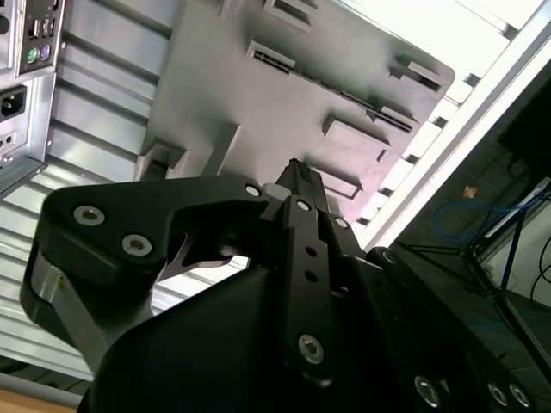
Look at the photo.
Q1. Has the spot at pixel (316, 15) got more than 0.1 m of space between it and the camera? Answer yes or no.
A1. Yes.

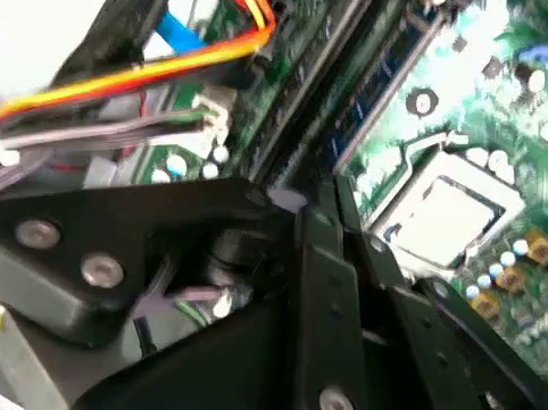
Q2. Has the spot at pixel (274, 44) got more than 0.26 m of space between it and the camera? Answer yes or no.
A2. No.

